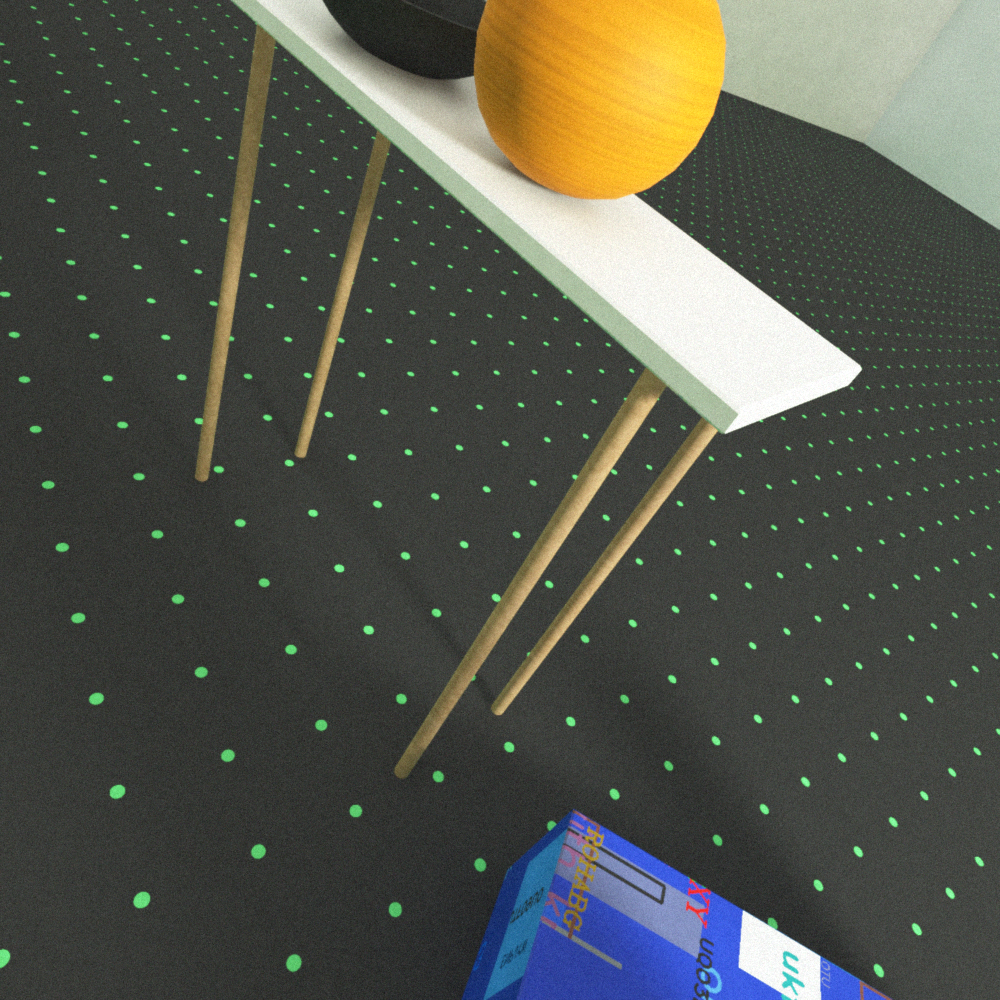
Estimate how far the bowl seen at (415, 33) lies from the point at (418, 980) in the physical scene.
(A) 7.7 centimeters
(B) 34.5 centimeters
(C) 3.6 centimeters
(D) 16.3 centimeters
B
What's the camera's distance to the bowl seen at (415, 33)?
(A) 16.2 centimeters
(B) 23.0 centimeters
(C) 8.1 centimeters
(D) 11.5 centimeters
B
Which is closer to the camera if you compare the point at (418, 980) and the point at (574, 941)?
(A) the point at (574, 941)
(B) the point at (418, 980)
A
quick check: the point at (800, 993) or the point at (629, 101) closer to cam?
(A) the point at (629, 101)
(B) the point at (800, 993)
A
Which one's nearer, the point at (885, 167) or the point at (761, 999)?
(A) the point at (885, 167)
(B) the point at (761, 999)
B
